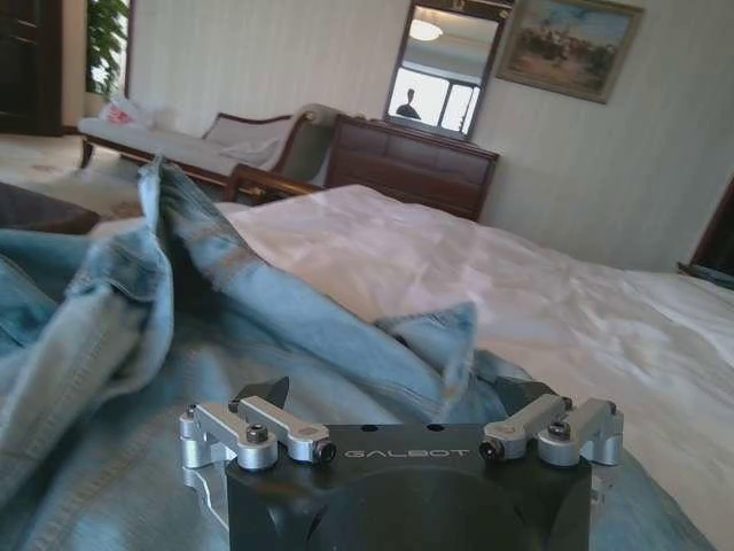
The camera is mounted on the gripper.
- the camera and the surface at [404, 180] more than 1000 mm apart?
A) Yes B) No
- A
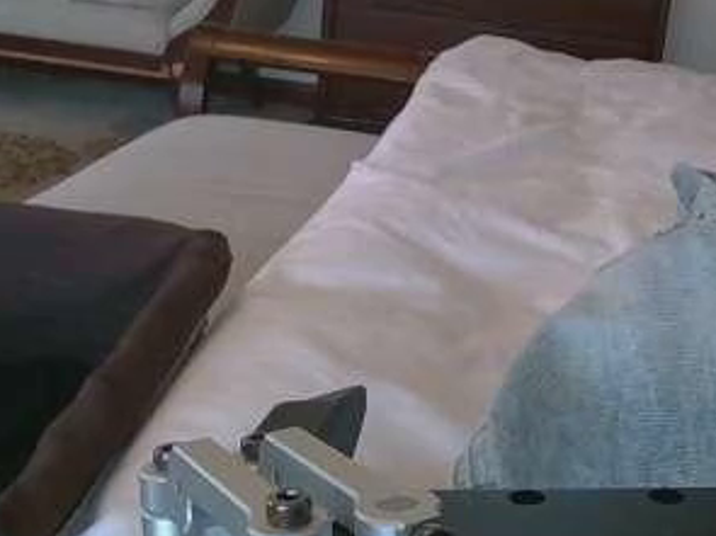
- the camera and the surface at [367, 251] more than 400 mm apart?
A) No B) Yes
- B
